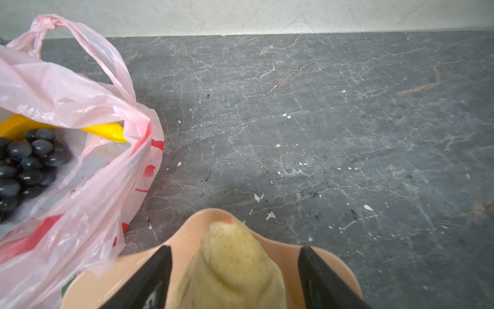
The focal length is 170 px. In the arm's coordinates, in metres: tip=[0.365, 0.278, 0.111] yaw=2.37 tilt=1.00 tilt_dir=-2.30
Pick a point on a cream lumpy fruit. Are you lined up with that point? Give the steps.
Cream lumpy fruit: pixel (232, 262)
Where the gripper would land if lowered straight down: (234, 253)
Error right in the picture ~ 0.000 m
Error up in the picture ~ -0.004 m
Picture right, in the arm's axes = (cos(yaw), sin(yaw)) = (cos(2.37), sin(2.37)) = (-0.717, 0.697)
Picture up, in the arm's axes = (-sin(yaw), cos(yaw)) = (-0.697, -0.717)
Move = error right * picture right + error up * picture up = 0.000 * (-0.717, 0.697) + (-0.004) * (-0.697, -0.717) = (0.003, 0.003) m
New position = tip + move = (0.365, 0.278) + (0.003, 0.003) = (0.368, 0.281) m
Distance to move = sqrt(0.003**2 + 0.003**2) = 0.004 m
Lined up (within 0.02 m)? 0.004 < 0.02, so yes
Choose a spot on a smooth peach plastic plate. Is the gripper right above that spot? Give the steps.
Smooth peach plastic plate: pixel (187, 235)
Where the gripper would land if lowered straight down: (234, 253)
Error right in the picture ~ -0.041 m
Error up in the picture ~ 0.015 m
Picture right, in the arm's axes = (cos(yaw), sin(yaw)) = (cos(2.37), sin(2.37)) = (-0.717, 0.697)
Picture up, in the arm's axes = (-sin(yaw), cos(yaw)) = (-0.697, -0.717)
Move = error right * picture right + error up * picture up = -0.041 * (-0.717, 0.697) + 0.015 * (-0.697, -0.717) = (0.019, -0.039) m
New position = tip + move = (0.365, 0.278) + (0.019, -0.039) = (0.384, 0.239) m
Distance to move = sqrt(0.019**2 + (-0.039)**2) = 0.043 m
Lined up (within 0.02 m)? 0.043 >= 0.02, so no
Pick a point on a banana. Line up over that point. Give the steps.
Banana: pixel (107, 130)
Where the gripper would land if lowered straight down: (234, 253)
Error right in the picture ~ -0.152 m
Error up in the picture ~ 0.123 m
Picture right, in the arm's axes = (cos(yaw), sin(yaw)) = (cos(2.37), sin(2.37)) = (-0.717, 0.697)
Picture up, in the arm's axes = (-sin(yaw), cos(yaw)) = (-0.697, -0.717)
Move = error right * picture right + error up * picture up = -0.152 * (-0.717, 0.697) + 0.123 * (-0.697, -0.717) = (0.023, -0.194) m
New position = tip + move = (0.365, 0.278) + (0.023, -0.194) = (0.388, 0.084) m
Distance to move = sqrt(0.023**2 + (-0.194)**2) = 0.195 m
Lined up to begin with (within 0.02 m)? 0.195 >= 0.02, so no
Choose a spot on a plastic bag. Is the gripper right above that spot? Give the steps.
Plastic bag: pixel (80, 112)
Where the gripper would land if lowered straight down: (234, 253)
Error right in the picture ~ -0.144 m
Error up in the picture ~ 0.111 m
Picture right, in the arm's axes = (cos(yaw), sin(yaw)) = (cos(2.37), sin(2.37)) = (-0.717, 0.697)
Picture up, in the arm's axes = (-sin(yaw), cos(yaw)) = (-0.697, -0.717)
Move = error right * picture right + error up * picture up = -0.144 * (-0.717, 0.697) + 0.111 * (-0.697, -0.717) = (0.026, -0.180) m
New position = tip + move = (0.365, 0.278) + (0.026, -0.180) = (0.391, 0.098) m
Distance to move = sqrt(0.026**2 + (-0.180)**2) = 0.182 m
Lined up (within 0.02 m)? 0.182 >= 0.02, so no
